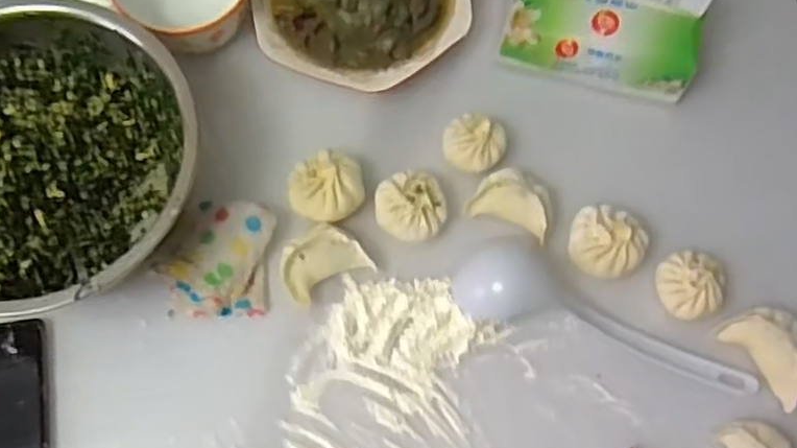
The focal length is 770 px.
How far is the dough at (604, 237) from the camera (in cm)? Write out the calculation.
Edge pixels: (567, 243), (650, 243)
Actual span ≈ 7.1 cm
Apparent span = 650 - 567 = 83 px
Depth = focal length × actual span / apparent span = 770 × 7.1 / 83 = 65.9 cm
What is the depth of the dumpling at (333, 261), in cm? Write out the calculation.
Edge pixels: (282, 281), (359, 243)
Actual span ≈ 7.3 cm
Apparent span = √((359 - 282)² + (281 - 243)²) = 86 px
Depth = focal length × actual span / apparent span = 770 × 7.3 / 86 = 65.4 cm
